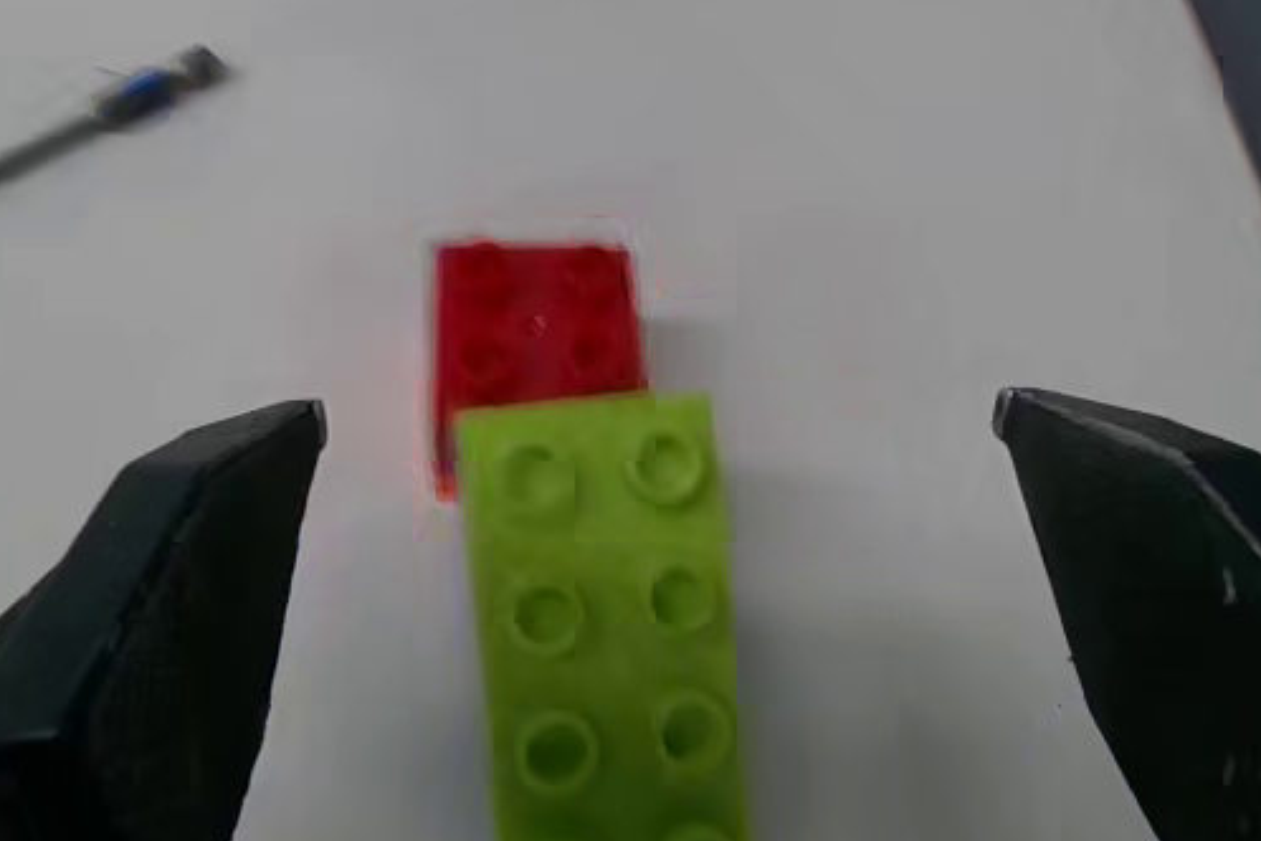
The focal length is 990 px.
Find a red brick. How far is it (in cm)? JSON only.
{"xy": [538, 328], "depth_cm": 14.3}
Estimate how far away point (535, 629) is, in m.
0.111
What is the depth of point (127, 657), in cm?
6.2
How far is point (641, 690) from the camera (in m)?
0.110
